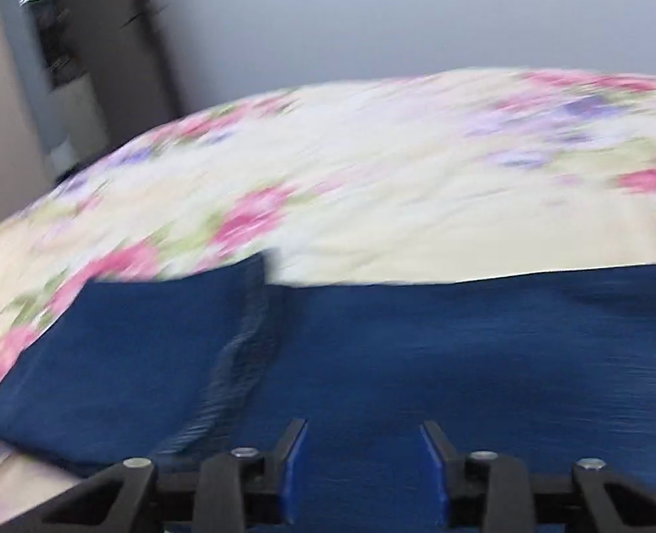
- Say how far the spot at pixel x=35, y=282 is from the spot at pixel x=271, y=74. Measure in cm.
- That's roughly 199.4cm.
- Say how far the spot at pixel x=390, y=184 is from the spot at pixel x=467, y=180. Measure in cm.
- That's roughly 8.3cm.
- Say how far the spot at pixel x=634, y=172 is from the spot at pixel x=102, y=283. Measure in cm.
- That's roughly 53.2cm.
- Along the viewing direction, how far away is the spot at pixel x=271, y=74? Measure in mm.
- Somewhere near 2318mm.
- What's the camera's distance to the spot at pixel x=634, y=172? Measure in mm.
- 434mm.
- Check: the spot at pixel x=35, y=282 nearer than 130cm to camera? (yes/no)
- Yes.
